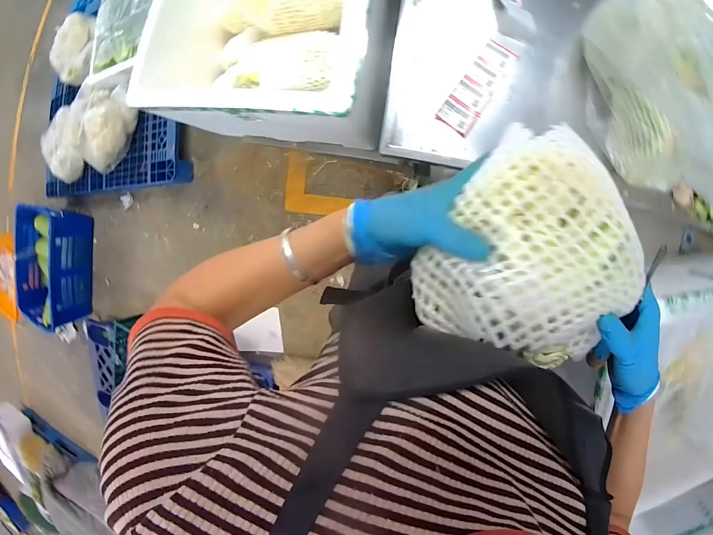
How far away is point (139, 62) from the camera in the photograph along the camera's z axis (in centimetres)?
52.1

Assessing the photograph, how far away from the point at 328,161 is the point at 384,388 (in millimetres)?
1340

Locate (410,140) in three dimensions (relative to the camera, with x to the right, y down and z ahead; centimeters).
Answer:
(10.1, -23.1, 64.3)

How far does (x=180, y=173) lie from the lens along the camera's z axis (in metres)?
1.48

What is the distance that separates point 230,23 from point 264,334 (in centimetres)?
122.0

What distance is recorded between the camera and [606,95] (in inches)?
20.11

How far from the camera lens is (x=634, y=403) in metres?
0.28

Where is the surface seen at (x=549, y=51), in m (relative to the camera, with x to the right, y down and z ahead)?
(0.439, -0.467, 0.632)

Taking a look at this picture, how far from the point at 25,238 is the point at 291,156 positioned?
166.7 cm

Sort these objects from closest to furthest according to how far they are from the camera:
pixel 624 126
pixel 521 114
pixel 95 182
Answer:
pixel 624 126, pixel 521 114, pixel 95 182

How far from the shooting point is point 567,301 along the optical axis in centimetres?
23.5

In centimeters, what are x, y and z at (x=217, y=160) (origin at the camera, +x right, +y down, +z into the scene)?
(-64.0, -48.1, 155.2)

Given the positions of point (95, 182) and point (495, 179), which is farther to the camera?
point (95, 182)

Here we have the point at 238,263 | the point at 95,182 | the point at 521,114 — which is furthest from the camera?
the point at 95,182

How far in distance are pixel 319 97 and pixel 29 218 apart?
197.2 cm

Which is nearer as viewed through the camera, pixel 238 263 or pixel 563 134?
pixel 563 134

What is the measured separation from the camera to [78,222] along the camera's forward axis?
1577 mm

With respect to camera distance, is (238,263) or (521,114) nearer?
(238,263)

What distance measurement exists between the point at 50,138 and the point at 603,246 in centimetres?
204.2

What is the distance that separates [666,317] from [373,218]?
1.384ft

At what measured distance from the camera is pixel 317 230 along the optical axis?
34.4cm

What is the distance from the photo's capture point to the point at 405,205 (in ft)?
1.06

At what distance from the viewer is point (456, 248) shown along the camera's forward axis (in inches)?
11.45
